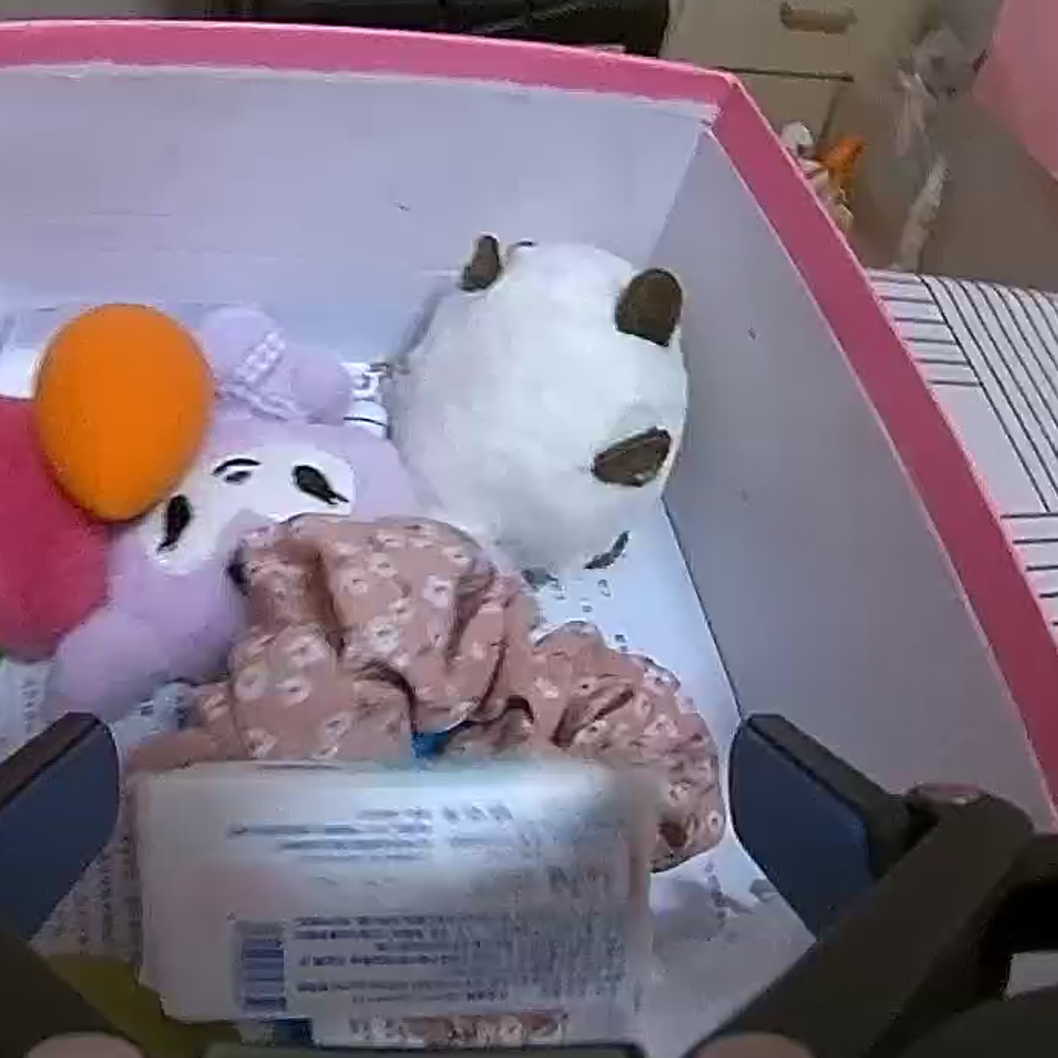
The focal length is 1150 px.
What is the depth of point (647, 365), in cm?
26.2
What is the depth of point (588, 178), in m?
0.289
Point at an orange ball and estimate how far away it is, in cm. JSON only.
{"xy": [120, 410], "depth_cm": 23.2}
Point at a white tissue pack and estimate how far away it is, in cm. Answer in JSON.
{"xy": [400, 916], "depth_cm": 17.6}
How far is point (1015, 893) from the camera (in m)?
0.082
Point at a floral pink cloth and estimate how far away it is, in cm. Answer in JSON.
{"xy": [431, 655], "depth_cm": 20.6}
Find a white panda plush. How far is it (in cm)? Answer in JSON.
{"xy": [554, 425], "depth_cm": 25.9}
